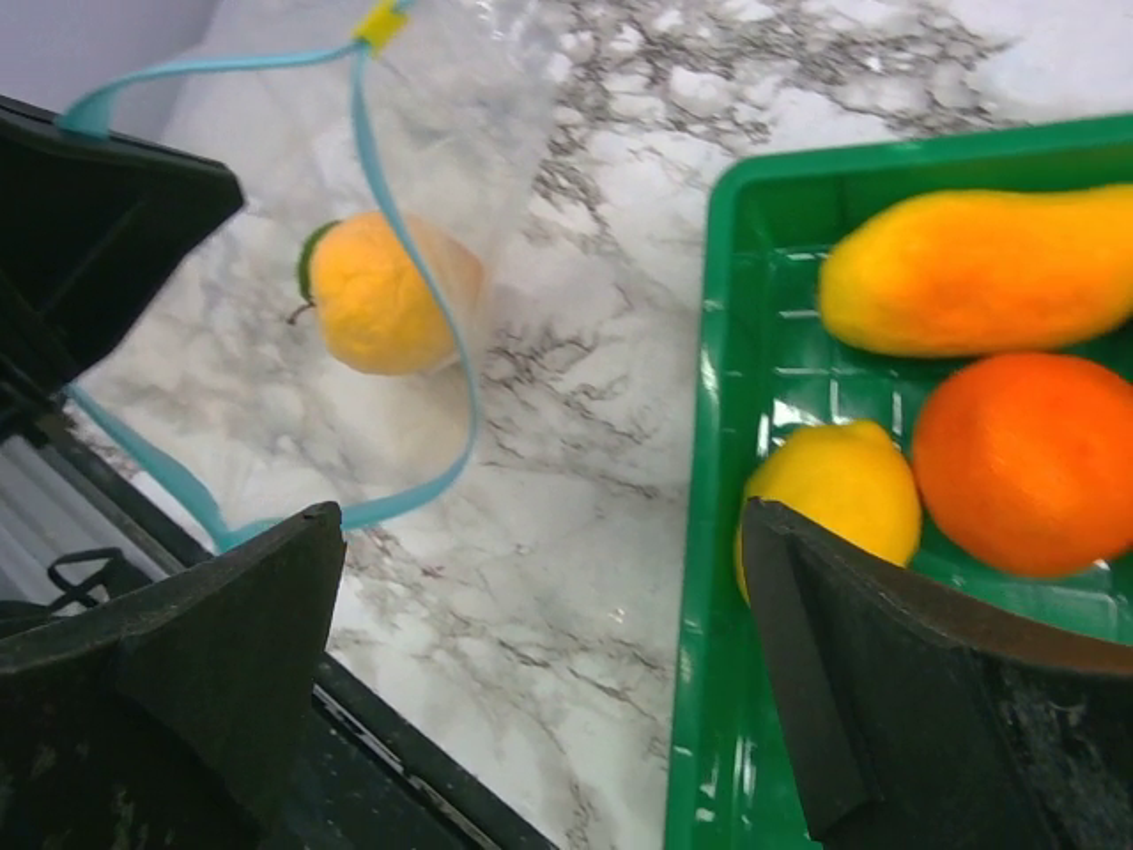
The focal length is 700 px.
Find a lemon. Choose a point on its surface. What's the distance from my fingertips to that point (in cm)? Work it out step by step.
Where the fingertips would meet: pixel (544, 521), depth ≈ 14.9 cm
Lemon: pixel (843, 477), depth ≈ 24.4 cm
Forward = object depth - fingertip depth = 24.4 - 14.9 = 9.5 cm
Right of the fingertips ≈ 10.2 cm
Down from the fingertips ≈ -0.3 cm
Straight-line distance = √(forward² + right² + down²) = √(9.5² + 10.2² + (-0.3)²) = 13.9 cm
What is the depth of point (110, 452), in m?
0.509
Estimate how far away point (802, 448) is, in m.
0.256
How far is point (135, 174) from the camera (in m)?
0.186
